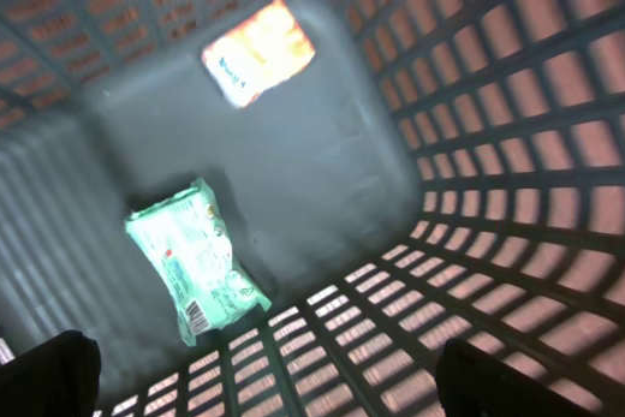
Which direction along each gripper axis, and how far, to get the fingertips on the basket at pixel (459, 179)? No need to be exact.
right by 6 inches, down by 1 inch, forward by 8 inches
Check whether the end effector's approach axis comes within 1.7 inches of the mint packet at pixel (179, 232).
no
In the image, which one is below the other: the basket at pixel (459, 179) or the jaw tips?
the jaw tips
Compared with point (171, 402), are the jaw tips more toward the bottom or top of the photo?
top
